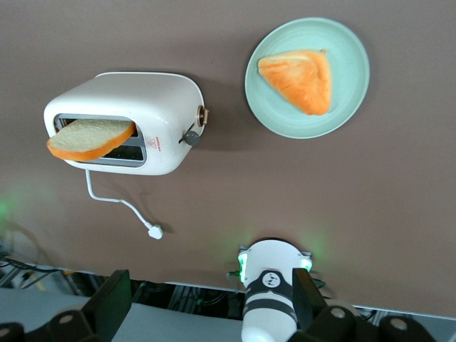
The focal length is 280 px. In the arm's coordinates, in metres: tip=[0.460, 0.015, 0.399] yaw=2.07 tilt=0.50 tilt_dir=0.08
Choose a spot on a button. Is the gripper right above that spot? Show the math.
Button: pixel (191, 137)
Going straight down, the gripper lands at: (271, 84)
Offset right in the image ≈ -0.110 m
Offset up in the image ≈ -0.056 m
Image right, in the arm's axes = (cos(yaw), sin(yaw)) = (cos(2.07), sin(2.07)) = (-0.479, 0.878)
Image up, in the arm's axes = (-sin(yaw), cos(yaw)) = (-0.878, -0.479)
Move = offset right × image right + offset up × image up = -0.110 × (-0.479, 0.878) + (-0.056) × (-0.878, -0.479) = (0.102, -0.070) m
New position = tip + move = (0.460, 0.015) + (0.102, -0.070) = (0.562, -0.055) m
Length of the move = √(0.102² + (-0.070)²) = 0.124 m
Lined up (within 0.02 m)? 0.124 ≥ 0.02, so no
